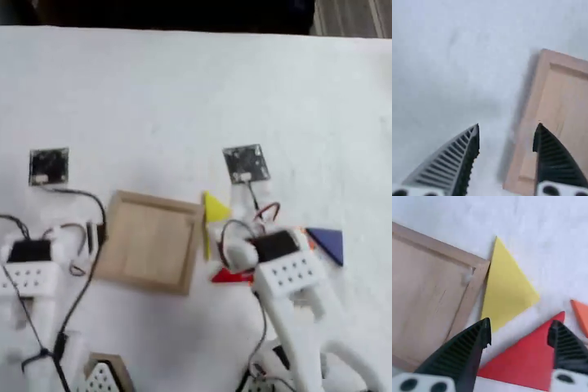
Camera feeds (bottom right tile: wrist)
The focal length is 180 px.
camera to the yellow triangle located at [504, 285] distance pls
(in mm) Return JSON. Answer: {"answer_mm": 162}
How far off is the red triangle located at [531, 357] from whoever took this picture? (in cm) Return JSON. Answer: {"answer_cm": 15.3}
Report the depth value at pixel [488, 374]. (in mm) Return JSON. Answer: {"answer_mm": 157}
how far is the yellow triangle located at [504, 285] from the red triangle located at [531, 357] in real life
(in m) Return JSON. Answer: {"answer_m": 0.065}
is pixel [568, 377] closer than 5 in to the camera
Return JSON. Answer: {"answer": true}
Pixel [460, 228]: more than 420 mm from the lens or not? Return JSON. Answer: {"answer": false}
